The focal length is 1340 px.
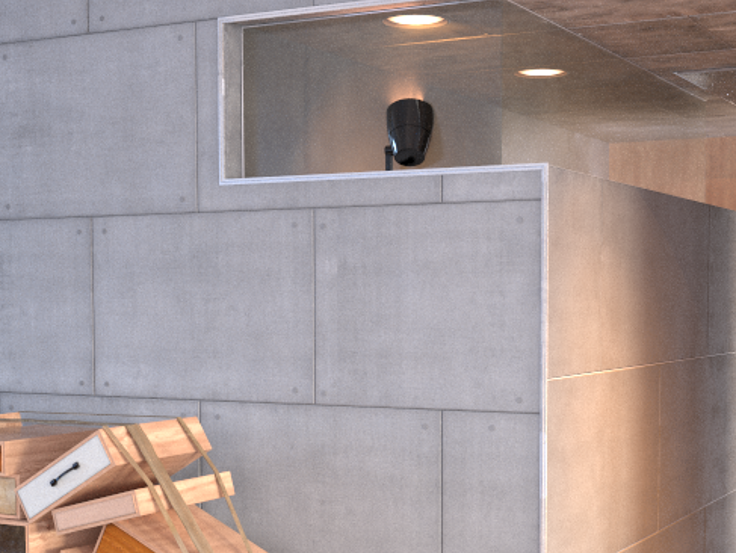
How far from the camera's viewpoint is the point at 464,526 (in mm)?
4464

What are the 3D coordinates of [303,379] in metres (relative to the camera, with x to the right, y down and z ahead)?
(-0.23, 0.37, 4.78)

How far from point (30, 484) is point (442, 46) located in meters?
2.01

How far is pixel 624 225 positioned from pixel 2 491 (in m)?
2.45

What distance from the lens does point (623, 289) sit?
16.6ft

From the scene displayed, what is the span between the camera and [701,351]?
19.9 feet

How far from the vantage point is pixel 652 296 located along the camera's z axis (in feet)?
17.7

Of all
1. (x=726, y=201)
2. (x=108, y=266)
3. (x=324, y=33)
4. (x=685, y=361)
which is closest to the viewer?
(x=324, y=33)

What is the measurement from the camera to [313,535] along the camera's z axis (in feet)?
15.6

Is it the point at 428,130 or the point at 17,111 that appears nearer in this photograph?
the point at 428,130

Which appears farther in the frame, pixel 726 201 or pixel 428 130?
pixel 726 201

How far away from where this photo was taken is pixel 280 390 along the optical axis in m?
4.83

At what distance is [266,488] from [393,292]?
886mm

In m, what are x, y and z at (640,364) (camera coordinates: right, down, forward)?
(1.07, 0.35, 5.25)

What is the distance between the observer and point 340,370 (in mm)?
4706

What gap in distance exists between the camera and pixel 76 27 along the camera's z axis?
5.30 meters

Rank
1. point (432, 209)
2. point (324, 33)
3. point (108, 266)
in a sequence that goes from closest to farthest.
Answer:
point (432, 209) → point (324, 33) → point (108, 266)

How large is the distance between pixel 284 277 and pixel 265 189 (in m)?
0.32

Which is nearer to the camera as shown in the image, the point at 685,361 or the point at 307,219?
the point at 307,219

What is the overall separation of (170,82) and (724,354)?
119 inches

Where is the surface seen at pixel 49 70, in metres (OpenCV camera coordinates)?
(-1.24, -0.80, 5.36)

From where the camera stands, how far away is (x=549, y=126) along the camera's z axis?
4.93 meters

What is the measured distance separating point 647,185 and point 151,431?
105 inches
